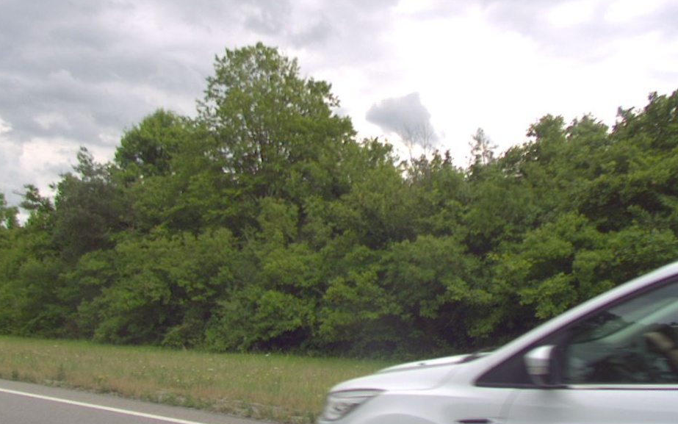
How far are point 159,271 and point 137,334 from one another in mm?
2412

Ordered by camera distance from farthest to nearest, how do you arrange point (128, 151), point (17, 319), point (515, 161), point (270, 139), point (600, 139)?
point (128, 151)
point (17, 319)
point (270, 139)
point (515, 161)
point (600, 139)

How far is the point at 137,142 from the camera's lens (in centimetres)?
3667

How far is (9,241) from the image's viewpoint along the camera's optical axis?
44.2 meters

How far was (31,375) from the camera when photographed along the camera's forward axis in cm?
1196

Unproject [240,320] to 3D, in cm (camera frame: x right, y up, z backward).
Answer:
(-324, -343, -2368)

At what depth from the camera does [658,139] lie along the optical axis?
1886cm

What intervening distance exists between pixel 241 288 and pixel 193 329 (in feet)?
7.09

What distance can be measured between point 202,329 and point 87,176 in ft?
34.5

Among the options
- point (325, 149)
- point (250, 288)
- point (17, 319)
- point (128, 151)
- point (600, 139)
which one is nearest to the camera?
point (600, 139)

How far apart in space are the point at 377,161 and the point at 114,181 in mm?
14620

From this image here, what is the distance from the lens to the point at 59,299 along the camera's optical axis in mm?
30887

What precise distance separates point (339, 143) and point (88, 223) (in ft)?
41.8

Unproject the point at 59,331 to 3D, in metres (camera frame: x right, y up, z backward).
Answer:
(-12.01, -4.94, -30.55)

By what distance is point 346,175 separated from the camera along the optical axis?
88.3 ft

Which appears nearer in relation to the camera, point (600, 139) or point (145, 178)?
point (600, 139)

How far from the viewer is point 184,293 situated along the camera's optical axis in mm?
27078

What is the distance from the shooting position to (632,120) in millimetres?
21629

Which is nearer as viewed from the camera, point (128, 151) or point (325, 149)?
point (325, 149)

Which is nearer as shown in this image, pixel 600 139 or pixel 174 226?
pixel 600 139

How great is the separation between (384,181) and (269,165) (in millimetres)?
7007

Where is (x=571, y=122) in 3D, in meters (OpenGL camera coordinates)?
(7.03, 2.61, -22.94)

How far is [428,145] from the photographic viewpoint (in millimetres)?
23343
